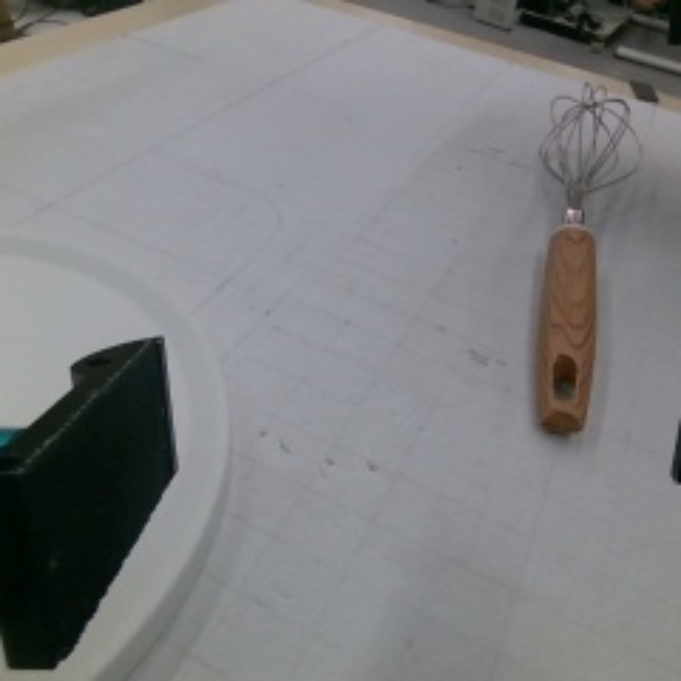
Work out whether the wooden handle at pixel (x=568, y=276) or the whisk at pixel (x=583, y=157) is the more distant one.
The whisk.
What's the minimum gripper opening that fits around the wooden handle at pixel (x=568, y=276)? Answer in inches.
Roughly 0.8 inches.
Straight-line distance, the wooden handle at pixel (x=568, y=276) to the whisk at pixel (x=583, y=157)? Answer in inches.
Roughly 7.2 inches.
